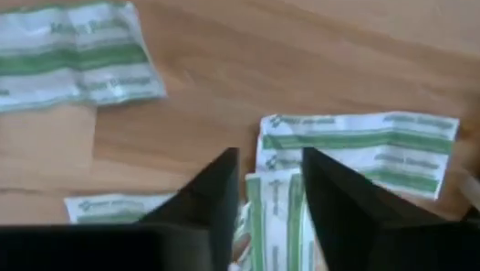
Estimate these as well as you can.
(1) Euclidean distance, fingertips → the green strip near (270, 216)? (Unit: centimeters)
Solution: 5.5 cm
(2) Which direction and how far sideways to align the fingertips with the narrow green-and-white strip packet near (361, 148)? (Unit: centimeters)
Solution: 4.3 cm right
